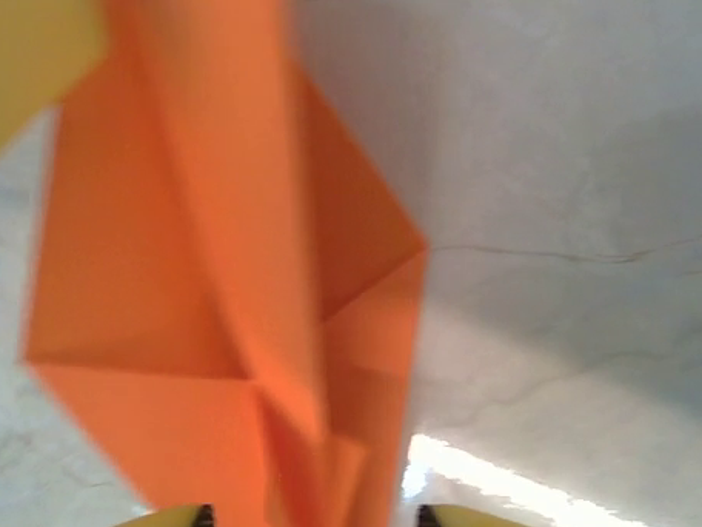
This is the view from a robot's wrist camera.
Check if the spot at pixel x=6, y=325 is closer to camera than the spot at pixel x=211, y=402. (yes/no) No.
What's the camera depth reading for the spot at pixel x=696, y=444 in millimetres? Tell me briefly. Somewhere near 116 millimetres.
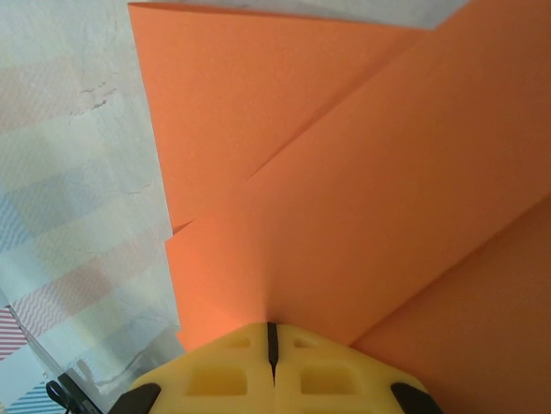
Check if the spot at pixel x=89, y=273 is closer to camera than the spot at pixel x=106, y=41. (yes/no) No.
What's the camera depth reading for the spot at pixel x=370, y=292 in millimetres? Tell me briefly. Somewhere near 69 millimetres.
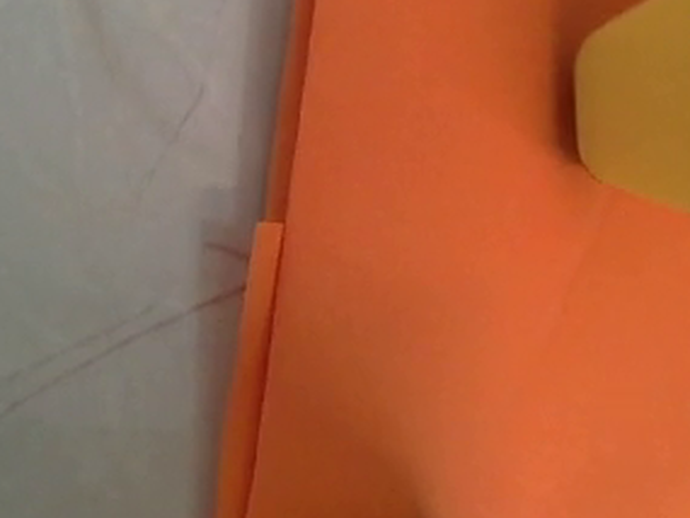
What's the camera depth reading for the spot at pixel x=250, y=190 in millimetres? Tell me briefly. Somewhere near 86 millimetres.
